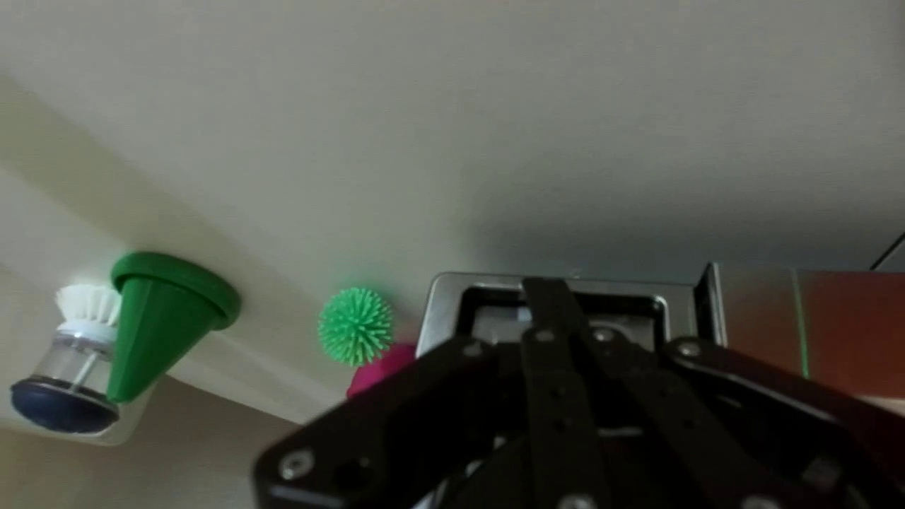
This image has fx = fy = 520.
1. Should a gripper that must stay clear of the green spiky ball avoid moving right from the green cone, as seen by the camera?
yes
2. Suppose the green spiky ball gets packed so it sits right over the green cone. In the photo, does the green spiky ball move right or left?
left
